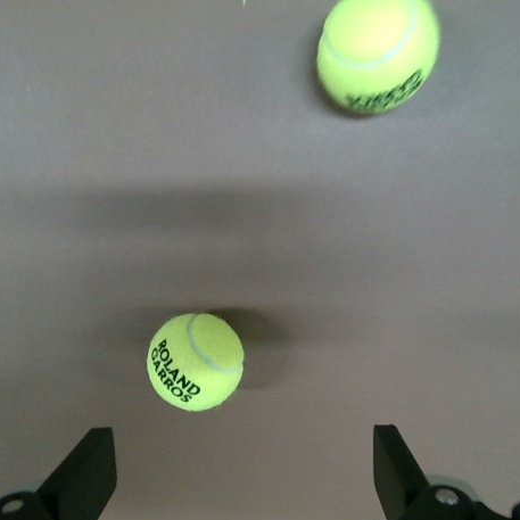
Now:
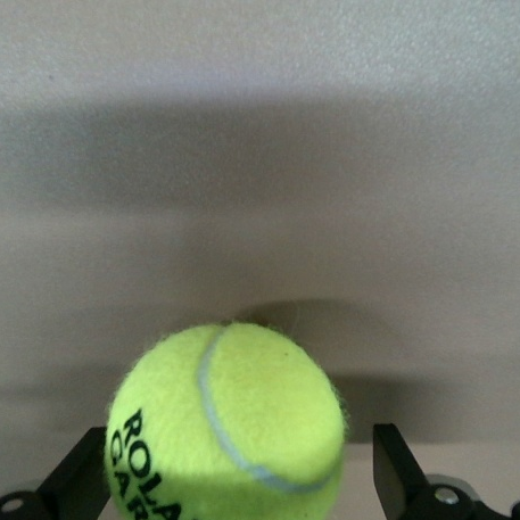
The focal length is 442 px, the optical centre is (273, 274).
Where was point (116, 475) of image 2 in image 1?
[154, 363]
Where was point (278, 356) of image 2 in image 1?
[218, 324]
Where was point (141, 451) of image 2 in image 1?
[165, 352]
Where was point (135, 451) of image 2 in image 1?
[163, 352]
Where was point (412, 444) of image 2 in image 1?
[281, 377]
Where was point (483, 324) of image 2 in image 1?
[306, 319]
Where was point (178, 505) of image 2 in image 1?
[177, 369]
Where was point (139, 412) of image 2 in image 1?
[164, 339]
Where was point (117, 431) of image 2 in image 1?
[155, 348]
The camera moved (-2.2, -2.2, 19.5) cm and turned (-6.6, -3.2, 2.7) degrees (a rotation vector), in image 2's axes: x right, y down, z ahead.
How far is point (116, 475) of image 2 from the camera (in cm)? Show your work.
Match in image 1: (154, 363)
Lens distortion: small
Corrected for the turn = (154, 363) rotated by (6.6, 3.2, -2.7) degrees = (185, 315)
Shift in y = 315 - 475 = -160 px
Pixels from centre = 315 - 274 = 41 px
Depth = (focal length * move down - pixels from centre * move ahead) / shift = (442 * (-2.2) - 41 * 19.5) / (-160) = (-972.4 - 799.5) / (-160) = -1771.9 / (-160) = 11.1 cm
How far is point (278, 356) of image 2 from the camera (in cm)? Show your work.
Match in image 1: (218, 324)
Lens distortion: small
Corrected for the turn = (218, 324) rotated by (6.6, 3.2, -2.7) degrees = (244, 275)
Shift in y = 275 - 356 = -81 px
Pixels from centre = 275 - 274 = 1 px
Depth = (focal length * move down - pixels from centre * move ahead) / shift = (442 * (-2.2) - 1 * 19.5) / (-81) = (-972.4 - 19.5) / (-81) = -991.9 / (-81) = 12.2 cm
